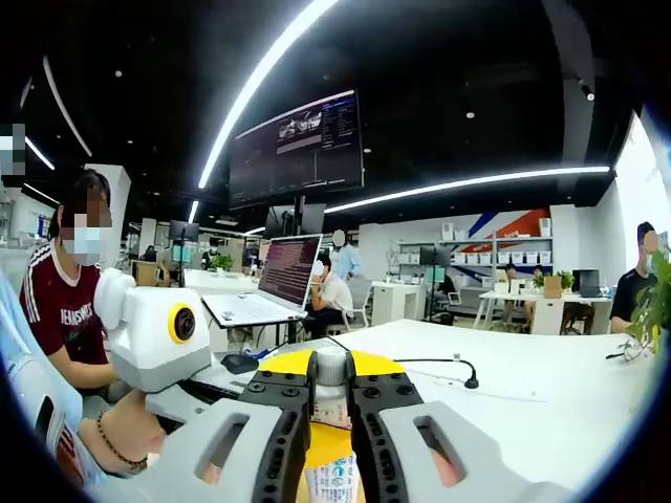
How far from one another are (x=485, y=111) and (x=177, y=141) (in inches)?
168.45

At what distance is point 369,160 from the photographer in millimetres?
3412

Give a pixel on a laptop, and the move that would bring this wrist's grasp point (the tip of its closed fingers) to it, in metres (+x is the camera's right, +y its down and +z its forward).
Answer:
(267, 288), offset (-0.256, 0.087, 0.672)

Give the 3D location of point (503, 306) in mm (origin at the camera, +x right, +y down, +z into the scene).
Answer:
(3081, 1008, 3025)

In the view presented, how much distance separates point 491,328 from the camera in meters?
3.018

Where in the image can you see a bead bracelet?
(113,445)

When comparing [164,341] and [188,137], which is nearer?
[164,341]

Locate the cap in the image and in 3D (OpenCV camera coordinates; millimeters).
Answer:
[331, 367], at (-1, 58, 100)

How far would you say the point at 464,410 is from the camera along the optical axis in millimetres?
278

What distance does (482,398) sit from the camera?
0.298 meters

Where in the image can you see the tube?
[333, 477]

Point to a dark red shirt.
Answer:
(63,314)

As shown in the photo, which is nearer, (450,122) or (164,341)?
(164,341)

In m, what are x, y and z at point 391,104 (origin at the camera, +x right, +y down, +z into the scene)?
(0.673, -1.690, 2.079)

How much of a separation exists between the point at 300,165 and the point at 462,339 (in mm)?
889

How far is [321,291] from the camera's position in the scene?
2191 millimetres

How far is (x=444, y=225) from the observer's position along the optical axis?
16.428ft

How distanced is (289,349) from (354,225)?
5.739m

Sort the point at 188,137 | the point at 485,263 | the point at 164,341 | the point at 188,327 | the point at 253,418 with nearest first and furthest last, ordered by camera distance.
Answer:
the point at 253,418 → the point at 164,341 → the point at 188,327 → the point at 188,137 → the point at 485,263

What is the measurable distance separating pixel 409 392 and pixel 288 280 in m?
0.668

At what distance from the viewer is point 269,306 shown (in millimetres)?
676

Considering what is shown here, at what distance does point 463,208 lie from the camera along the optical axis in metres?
4.671
